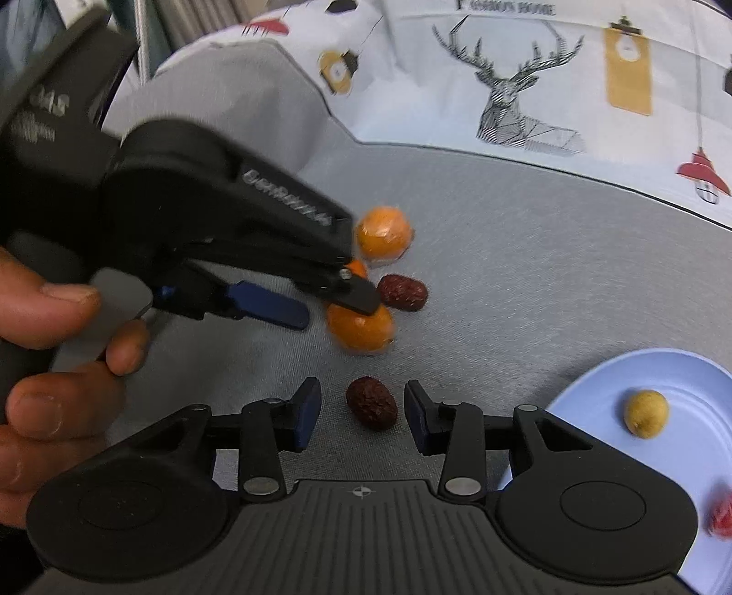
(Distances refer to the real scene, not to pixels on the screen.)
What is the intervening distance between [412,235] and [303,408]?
19.0cm

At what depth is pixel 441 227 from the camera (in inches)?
10.33

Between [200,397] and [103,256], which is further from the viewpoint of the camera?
[200,397]

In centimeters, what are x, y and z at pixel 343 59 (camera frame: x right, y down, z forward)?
(-2.3, -29.4, 33.4)

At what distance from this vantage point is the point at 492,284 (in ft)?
0.721

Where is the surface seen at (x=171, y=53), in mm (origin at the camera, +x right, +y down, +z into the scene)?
(-421, -556, 515)

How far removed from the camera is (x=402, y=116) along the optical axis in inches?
14.86

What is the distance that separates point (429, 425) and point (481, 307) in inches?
5.40

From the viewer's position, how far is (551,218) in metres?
0.241

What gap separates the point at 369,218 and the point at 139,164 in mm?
181

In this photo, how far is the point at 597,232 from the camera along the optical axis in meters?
0.222

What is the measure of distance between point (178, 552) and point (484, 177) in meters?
0.328

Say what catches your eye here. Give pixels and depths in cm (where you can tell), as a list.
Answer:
- blue plate (686,366)
- yellow fruit (646,413): 12.3 cm

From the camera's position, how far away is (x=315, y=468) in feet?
0.576

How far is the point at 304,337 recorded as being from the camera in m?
0.229

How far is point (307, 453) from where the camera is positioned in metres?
0.182

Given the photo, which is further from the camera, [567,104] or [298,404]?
[567,104]

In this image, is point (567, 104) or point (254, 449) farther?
point (567, 104)
